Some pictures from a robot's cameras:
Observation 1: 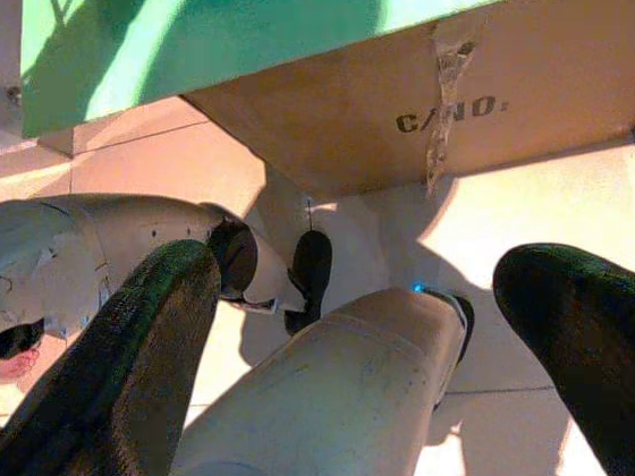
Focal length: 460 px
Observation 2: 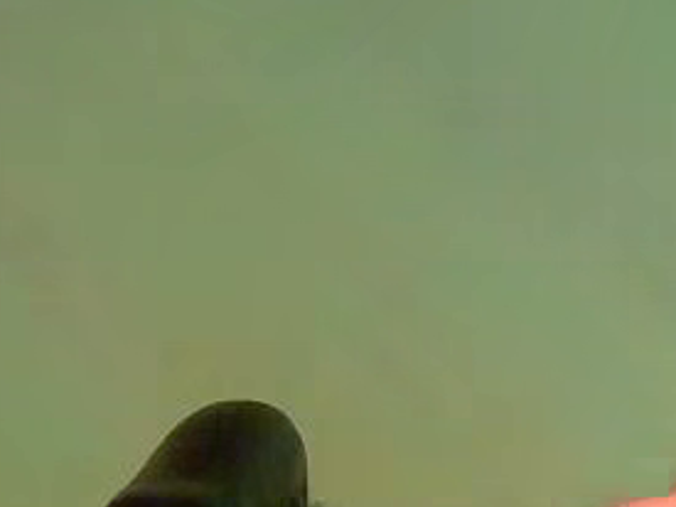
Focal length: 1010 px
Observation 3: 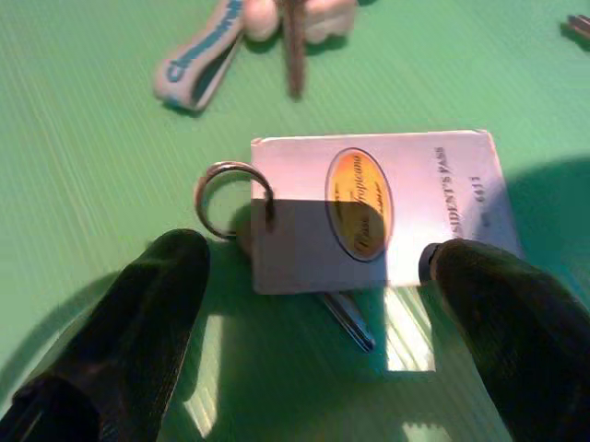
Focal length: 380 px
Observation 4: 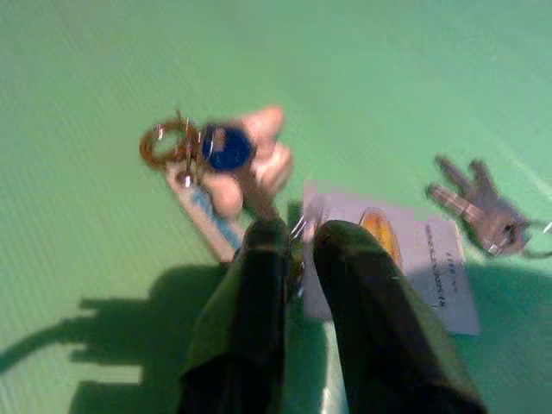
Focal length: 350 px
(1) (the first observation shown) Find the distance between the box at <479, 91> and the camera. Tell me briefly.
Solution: The box at <479, 91> sits 17.1 inches from the camera.
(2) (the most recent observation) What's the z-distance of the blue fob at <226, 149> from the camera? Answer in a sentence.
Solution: The photo places the blue fob at <226, 149> at a depth of 5.1 inches.
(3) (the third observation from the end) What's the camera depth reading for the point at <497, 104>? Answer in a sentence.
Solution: The point at <497, 104> has a depth from the camera of 7.1 inches.
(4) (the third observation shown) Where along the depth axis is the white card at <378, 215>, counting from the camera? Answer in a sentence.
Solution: The camera is separated from the white card at <378, 215> by 4.4 inches.
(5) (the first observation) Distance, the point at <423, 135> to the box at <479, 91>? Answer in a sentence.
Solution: The actual distance between the point at <423, 135> and the box at <479, 91> is close to 4.1 inches.
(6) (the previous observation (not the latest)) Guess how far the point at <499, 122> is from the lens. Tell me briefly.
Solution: The point at <499, 122> is at a depth of 4.8 inches.
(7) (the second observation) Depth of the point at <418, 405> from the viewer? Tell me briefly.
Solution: The scene depth at the point at <418, 405> is 5.7 inches.
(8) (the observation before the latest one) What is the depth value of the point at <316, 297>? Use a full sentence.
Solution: The camera's distance to the point at <316, 297> comes out to 4.3 inches.
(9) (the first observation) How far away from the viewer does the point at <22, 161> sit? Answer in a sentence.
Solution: Judging by eye, the point at <22, 161> is 38.4 inches from the camera.
